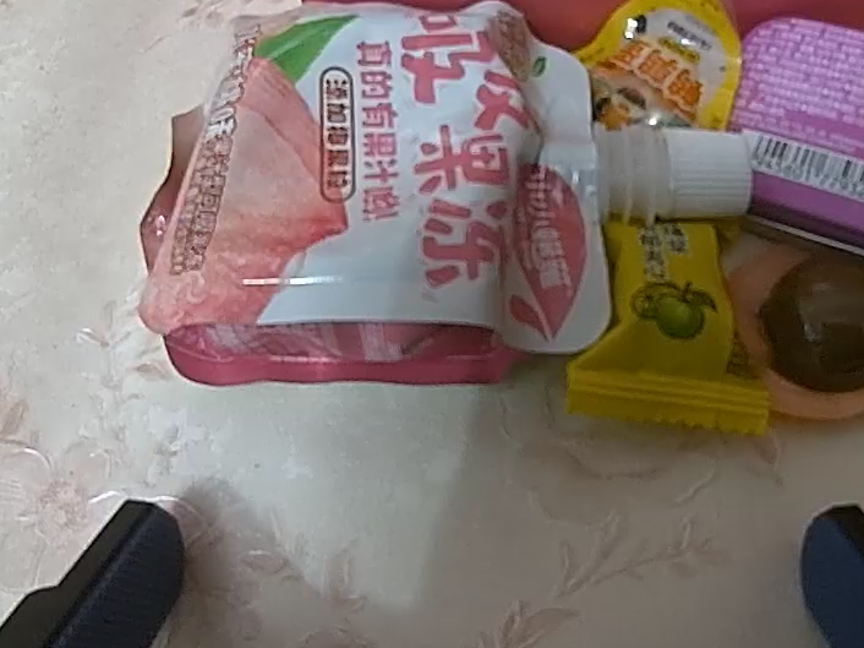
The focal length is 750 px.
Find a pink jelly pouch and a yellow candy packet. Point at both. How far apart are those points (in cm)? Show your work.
Pink jelly pouch: at (386, 183), depth ~ 11.3 cm
Yellow candy packet: at (672, 359), depth ~ 11.4 cm
Offset in the image plane ~ 5.2 cm
Depth offset = 11.4 - 11.3 = 0.1 cm
Straight-line distance = sqrt(offset in the image plane**2 + depth offset**2) = sqrt(5.2**2 + 0.1**2) = 5.2 cm
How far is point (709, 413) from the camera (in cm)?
11.5
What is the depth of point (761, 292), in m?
0.13
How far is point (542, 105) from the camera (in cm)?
13.3
